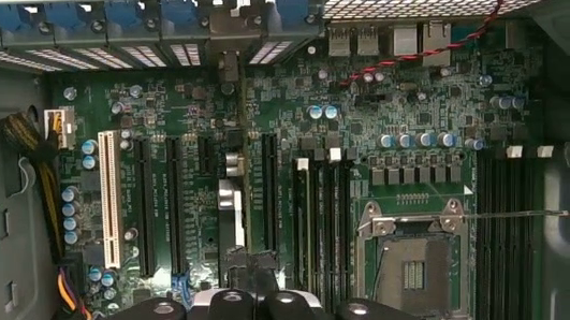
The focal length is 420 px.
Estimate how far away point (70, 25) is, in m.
0.152
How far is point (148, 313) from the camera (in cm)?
10.0
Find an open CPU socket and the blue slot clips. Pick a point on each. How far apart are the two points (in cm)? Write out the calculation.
Open CPU socket: pixel (414, 266), depth ≈ 28.1 cm
Blue slot clips: pixel (68, 16), depth ≈ 14.9 cm
Gap in the image plane ≈ 22.4 cm
Depth gap = 28.1 − 14.9 = 13.2 cm
Straight-line distance = √(gap in the image plane² + depth gap²) = √(22.4² + 13.2²) = 26.0 cm
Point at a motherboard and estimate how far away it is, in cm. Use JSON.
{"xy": [194, 124], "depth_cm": 27.2}
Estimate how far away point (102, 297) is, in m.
0.276
